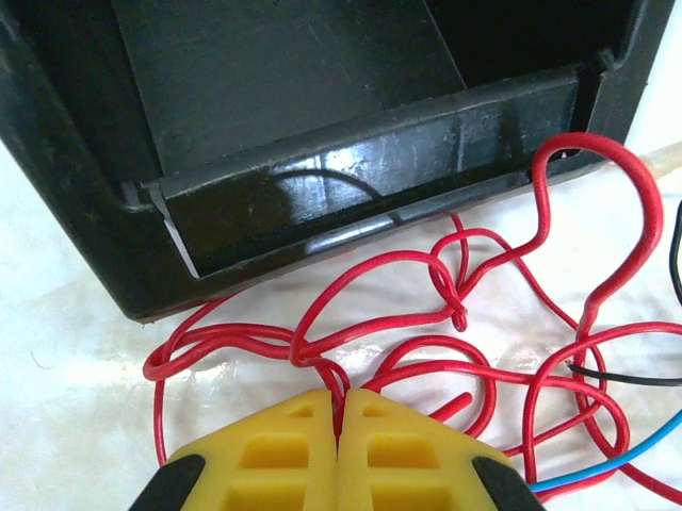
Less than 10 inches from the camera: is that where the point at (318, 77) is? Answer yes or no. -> Yes
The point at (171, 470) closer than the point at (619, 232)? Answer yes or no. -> Yes
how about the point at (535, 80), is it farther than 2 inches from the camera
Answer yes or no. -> Yes
